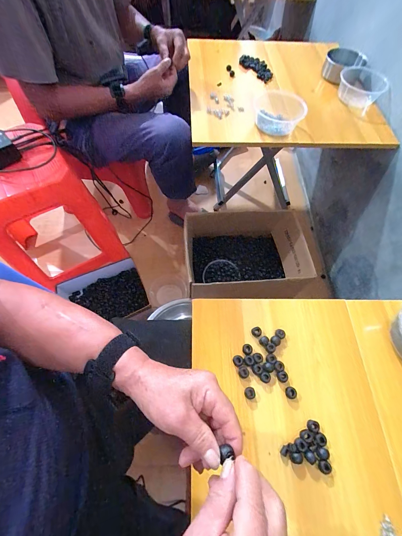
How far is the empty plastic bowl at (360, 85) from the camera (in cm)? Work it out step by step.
Opposite edges: (338, 88), (389, 88)
Physical size ~ 16.5 cm
Apparent size = 389 - 338 = 51 px
Focal length ~ 250 px
Depth = focal length * physical size / apparent size = 250 * 16.5 / 51 = 80.9 cm
